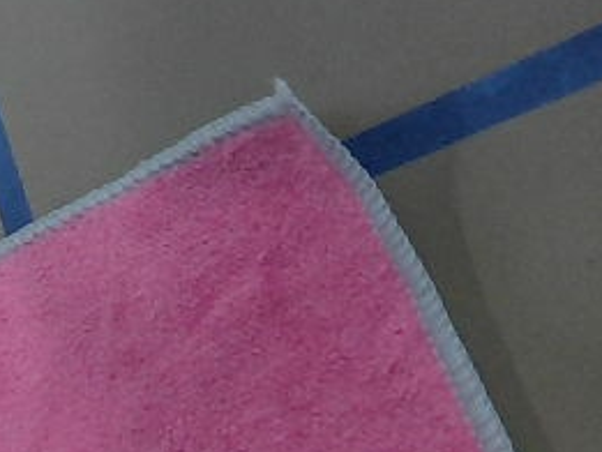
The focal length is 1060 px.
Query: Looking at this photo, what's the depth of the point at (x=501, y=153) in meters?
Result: 0.219
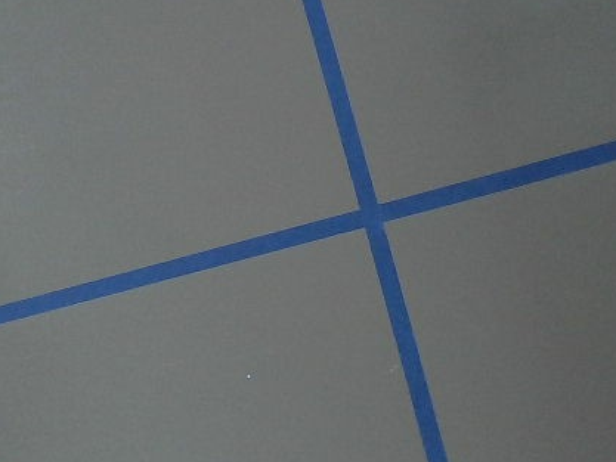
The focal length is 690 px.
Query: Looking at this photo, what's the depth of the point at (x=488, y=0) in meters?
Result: 0.369
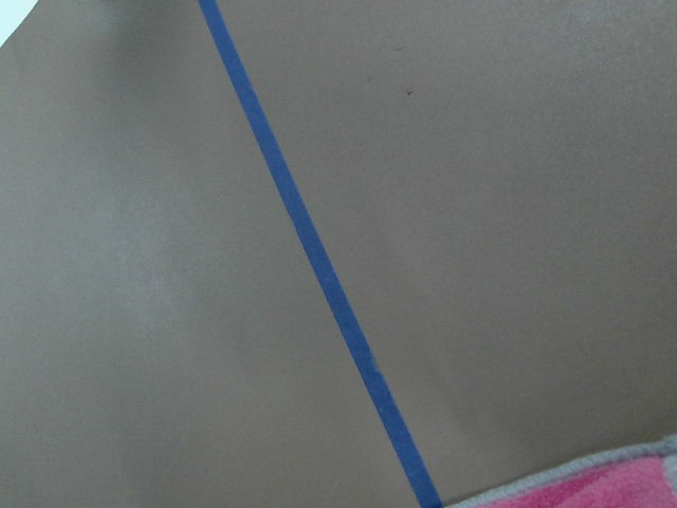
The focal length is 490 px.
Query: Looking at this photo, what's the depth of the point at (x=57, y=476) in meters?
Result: 0.324
